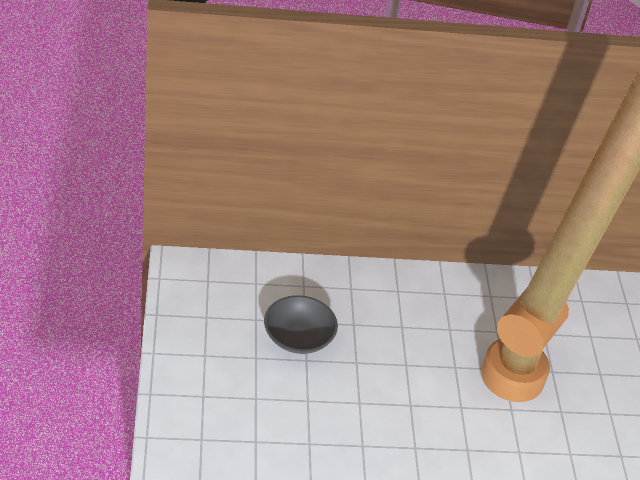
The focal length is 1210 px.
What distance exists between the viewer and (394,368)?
1432 millimetres

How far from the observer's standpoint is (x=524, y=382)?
54.89 inches

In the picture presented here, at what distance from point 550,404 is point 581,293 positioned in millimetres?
196

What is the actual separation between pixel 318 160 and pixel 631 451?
49.4 centimetres

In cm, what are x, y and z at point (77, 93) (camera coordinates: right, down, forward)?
(-62.3, -37.6, 311.2)

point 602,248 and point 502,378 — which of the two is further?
point 602,248

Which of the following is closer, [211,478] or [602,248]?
[211,478]

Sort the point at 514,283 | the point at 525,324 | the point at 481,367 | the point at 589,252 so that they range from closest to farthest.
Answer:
the point at 589,252 → the point at 525,324 → the point at 481,367 → the point at 514,283

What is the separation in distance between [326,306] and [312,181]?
0.497ft

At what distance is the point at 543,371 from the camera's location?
4.624ft

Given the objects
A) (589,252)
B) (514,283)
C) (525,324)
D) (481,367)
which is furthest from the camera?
(514,283)

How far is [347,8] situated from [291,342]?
2.242 metres

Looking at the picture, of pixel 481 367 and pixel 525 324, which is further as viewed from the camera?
pixel 481 367

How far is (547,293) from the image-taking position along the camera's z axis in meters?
1.303

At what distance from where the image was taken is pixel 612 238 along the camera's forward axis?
61.05 inches

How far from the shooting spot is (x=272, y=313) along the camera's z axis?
144.8 centimetres

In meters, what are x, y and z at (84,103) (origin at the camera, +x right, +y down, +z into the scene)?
(-0.600, -0.348, 3.087)

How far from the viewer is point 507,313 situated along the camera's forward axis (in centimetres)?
134.7

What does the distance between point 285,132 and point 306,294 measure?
0.705ft

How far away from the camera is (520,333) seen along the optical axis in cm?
134.6

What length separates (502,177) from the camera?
4.820 feet

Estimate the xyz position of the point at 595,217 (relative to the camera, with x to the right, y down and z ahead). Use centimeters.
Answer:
(27.5, -2.2, 121.1)

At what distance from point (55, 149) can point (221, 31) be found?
68.20 inches
